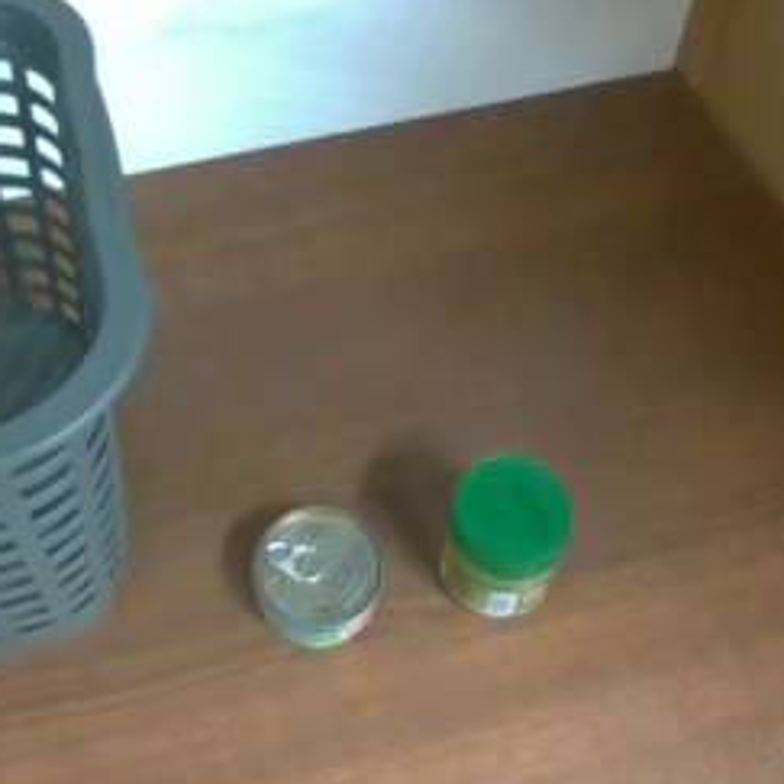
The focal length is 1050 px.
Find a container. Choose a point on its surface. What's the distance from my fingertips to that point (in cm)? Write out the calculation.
Where the fingertips would meet: at (330, 645), depth: about 9.5 cm
Container: at (511, 517), depth: about 57.2 cm
Ahead = object depth - fingertip depth = 57.2 - 9.5 = 47.7 cm
Right of the fingertips: about 9.8 cm
Down from the fingertips: about 10.6 cm
Distance = sqrt(ahead^2 + right^2 + down^2) = sqrt(47.7^2 + 9.8^2 + 10.6^2) = 49.8 cm
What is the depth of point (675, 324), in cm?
76.3
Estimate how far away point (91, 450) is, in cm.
42.8
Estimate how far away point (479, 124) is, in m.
0.897
